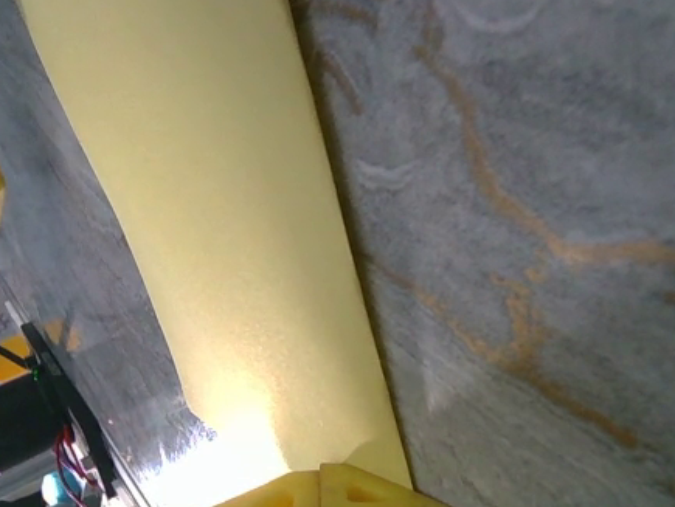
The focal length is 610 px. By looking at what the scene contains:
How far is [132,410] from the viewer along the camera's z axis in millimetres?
248

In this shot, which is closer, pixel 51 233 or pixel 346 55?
pixel 346 55

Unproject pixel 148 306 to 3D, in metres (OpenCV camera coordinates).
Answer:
(-0.052, 0.014, 0.163)

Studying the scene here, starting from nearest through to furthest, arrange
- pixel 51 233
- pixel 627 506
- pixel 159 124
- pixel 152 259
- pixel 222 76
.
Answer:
1. pixel 627 506
2. pixel 222 76
3. pixel 159 124
4. pixel 152 259
5. pixel 51 233

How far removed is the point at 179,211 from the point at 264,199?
0.04m

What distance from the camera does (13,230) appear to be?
37.9 cm

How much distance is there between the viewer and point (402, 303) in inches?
2.70

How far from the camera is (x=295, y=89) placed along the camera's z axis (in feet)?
0.22

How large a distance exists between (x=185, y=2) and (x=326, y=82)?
0.03 metres

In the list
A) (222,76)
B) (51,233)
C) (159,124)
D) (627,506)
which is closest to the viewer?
(627,506)

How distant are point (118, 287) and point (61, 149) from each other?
0.05 meters

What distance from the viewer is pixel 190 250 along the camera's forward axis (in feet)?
0.37

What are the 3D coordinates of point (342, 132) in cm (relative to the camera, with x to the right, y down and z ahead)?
(0.0, -1.3, 6.7)

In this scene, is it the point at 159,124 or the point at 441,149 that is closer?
the point at 441,149

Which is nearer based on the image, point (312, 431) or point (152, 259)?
point (312, 431)

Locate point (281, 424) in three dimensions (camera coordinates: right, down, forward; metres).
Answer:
(-0.010, 0.030, 0.105)

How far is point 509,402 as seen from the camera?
0.197 ft

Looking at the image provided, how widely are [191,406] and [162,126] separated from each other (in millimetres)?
87

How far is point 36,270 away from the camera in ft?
1.16

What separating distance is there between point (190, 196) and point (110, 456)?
1.122 ft

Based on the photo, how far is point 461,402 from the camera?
2.61 inches

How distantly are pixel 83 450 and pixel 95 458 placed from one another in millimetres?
52

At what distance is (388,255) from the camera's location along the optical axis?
0.222 feet
